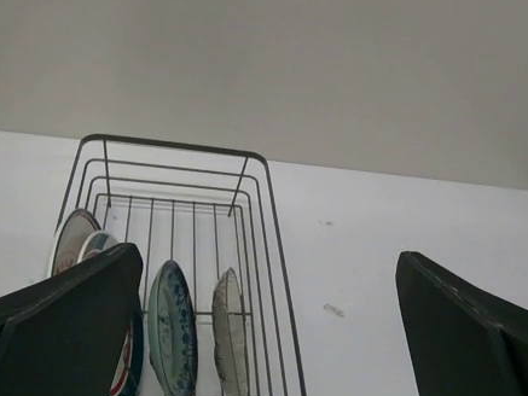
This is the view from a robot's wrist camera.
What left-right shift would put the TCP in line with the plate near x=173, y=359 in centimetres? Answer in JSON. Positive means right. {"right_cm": -9.5}
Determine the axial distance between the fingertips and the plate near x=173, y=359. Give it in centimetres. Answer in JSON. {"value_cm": 8.0}
